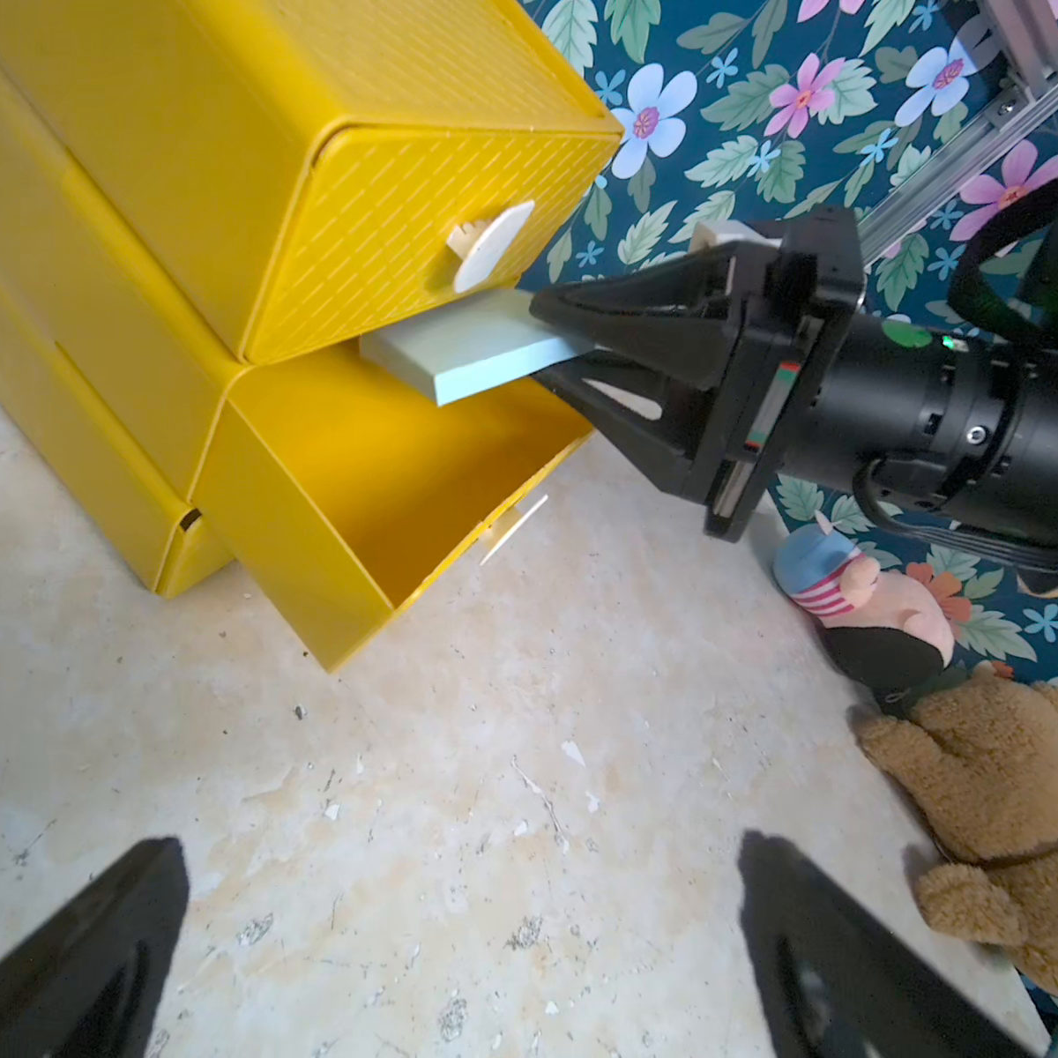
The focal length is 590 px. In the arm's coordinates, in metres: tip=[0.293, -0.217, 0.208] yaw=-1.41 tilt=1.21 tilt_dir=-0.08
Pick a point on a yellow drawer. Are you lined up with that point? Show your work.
Yellow drawer: pixel (291, 137)
Going straight down, the gripper lands at: (194, 965)
Offset right in the image ≈ -0.063 m (measured parallel to the ground, though from here the point appears right of the landing spot)
Offset up in the image ≈ 0.122 m
Image right, in the arm's axes = (cos(yaw), sin(yaw)) = (cos(-1.41), sin(-1.41)) = (0.160, -0.987)
Image up, in the arm's axes = (-sin(yaw), cos(yaw)) = (0.987, 0.160)
Move = offset right × image right + offset up × image up = -0.063 × (0.160, -0.987) + 0.122 × (0.987, 0.160) = (0.110, 0.082) m
Goal = tip + move = (0.293, -0.217) + (0.110, 0.082) = (0.403, -0.135) m
Distance to move = √(0.110² + 0.082²) = 0.137 m
Lined up (within 0.02 m)? 0.137 ≥ 0.02, so no
